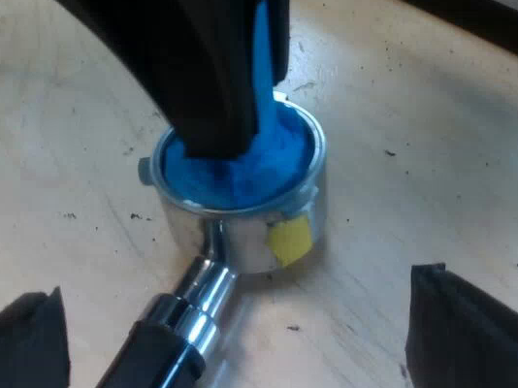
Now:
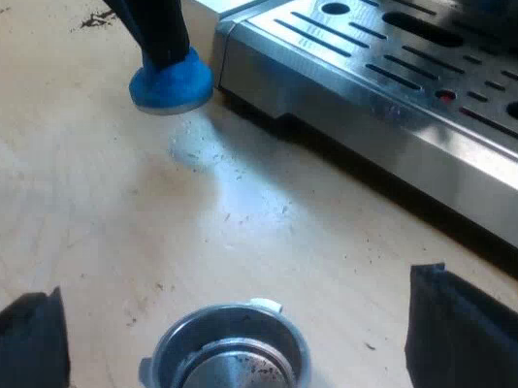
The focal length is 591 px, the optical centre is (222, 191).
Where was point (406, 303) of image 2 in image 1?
[429, 105]
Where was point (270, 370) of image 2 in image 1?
hidden
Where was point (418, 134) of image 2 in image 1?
out of view
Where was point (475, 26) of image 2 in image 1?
out of view
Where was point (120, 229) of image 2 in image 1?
[111, 63]
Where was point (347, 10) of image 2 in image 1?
out of view
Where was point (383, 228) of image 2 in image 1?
[402, 32]
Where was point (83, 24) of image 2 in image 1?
out of view
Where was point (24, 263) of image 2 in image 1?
[12, 105]
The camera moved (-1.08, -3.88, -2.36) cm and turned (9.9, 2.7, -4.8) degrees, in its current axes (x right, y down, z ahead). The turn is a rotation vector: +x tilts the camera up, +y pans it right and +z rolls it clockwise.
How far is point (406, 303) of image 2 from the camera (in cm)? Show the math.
In image 1: (429, 105)
Lens distortion: small
Without the rotation = (429, 105) rotated by (-9.9, -2.7, 4.8) degrees = (399, 224)
Parallax in y = 224 − 303 = -79 px
Pixels from centre = 224 − 191 = 33 px
Depth = (focal length × move down − pixels from centre × move ahead) / parallax = (591 × (-3.88) − 33 × (-2.36)) / (-79) = (-2293.08 − (-77.88)) / (-79) = -2215.2 / (-79) = 28.0 cm
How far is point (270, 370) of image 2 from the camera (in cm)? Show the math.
In image 1: hidden, so can't triangulate
Estimated depth ≈ 24.9 cm
